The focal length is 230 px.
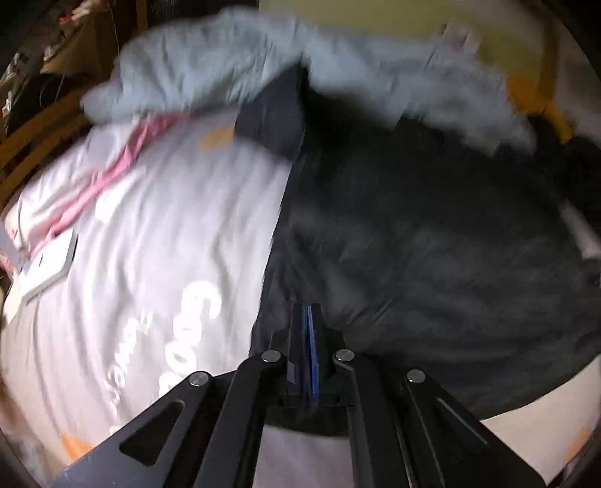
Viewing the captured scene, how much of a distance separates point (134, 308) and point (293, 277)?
14.2cm

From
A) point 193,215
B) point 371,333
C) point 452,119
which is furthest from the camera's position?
point 452,119

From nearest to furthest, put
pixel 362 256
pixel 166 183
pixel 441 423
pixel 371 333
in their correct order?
pixel 441 423
pixel 371 333
pixel 362 256
pixel 166 183

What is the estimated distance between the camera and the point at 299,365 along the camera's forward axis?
74 millimetres

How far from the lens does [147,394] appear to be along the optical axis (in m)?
0.115

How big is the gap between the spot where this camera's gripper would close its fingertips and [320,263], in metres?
0.051

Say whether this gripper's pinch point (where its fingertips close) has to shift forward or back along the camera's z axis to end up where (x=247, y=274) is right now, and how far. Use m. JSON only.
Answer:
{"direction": "forward", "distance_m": 0.055}

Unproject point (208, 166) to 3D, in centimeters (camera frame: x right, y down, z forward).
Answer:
(-13.5, -12.5, 31.0)

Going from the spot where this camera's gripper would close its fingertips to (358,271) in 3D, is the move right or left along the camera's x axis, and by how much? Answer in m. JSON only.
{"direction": "right", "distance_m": 0.044}

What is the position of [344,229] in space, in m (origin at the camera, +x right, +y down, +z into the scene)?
(0.038, -0.018, 0.191)

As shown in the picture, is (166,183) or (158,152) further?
(158,152)

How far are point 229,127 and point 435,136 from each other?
426 mm

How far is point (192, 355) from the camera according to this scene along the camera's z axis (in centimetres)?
14.0

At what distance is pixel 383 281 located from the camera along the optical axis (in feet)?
0.535

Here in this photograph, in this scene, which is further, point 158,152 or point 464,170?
point 158,152

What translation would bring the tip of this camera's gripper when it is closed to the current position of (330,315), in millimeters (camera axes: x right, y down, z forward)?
(21, 7, 16)

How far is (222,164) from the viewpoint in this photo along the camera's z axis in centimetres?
31.2

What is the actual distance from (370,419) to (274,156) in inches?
13.36

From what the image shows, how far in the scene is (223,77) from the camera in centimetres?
44.2

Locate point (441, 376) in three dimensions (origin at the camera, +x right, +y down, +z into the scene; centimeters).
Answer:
(9.4, 8.2, 11.4)

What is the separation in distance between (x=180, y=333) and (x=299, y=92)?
29.7cm

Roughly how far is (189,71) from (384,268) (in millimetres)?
627

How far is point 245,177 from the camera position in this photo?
285 millimetres

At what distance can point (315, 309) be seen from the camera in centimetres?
10.6

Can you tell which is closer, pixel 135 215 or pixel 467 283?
pixel 467 283

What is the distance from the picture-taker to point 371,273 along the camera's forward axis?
6.58 inches

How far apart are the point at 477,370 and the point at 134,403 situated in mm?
247
